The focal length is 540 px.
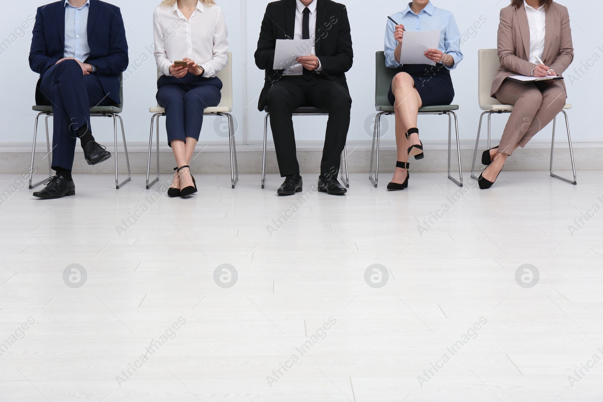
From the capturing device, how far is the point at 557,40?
3217 millimetres

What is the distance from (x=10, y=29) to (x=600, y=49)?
4241 mm

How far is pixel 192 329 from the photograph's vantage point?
120cm

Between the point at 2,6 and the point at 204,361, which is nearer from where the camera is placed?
the point at 204,361

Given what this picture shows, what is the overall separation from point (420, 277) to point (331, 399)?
689mm

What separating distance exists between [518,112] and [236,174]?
174 centimetres

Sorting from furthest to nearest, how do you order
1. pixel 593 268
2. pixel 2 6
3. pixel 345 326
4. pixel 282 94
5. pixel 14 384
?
pixel 2 6 → pixel 282 94 → pixel 593 268 → pixel 345 326 → pixel 14 384

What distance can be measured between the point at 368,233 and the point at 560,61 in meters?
1.94

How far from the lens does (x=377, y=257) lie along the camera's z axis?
175 centimetres

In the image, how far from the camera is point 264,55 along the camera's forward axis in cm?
306

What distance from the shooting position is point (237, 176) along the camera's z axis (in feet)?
11.3

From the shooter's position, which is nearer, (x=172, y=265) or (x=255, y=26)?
(x=172, y=265)

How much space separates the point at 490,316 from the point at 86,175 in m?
3.18

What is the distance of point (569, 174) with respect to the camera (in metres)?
3.62

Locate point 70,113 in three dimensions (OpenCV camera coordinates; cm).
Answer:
(-120, -46, 282)

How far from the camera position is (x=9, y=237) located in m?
2.00

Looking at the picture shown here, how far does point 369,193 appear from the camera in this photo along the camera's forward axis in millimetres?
2965

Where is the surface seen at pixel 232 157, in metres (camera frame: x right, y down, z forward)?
(-0.42, -0.27, 3.31)

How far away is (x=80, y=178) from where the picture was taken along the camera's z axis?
356 cm

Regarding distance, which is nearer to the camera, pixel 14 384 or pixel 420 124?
pixel 14 384

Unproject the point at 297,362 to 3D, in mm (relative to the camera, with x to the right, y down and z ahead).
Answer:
(-8, 316, 1056)

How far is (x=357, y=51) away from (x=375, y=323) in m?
3.02

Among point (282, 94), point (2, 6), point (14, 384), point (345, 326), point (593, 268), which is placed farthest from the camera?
point (2, 6)
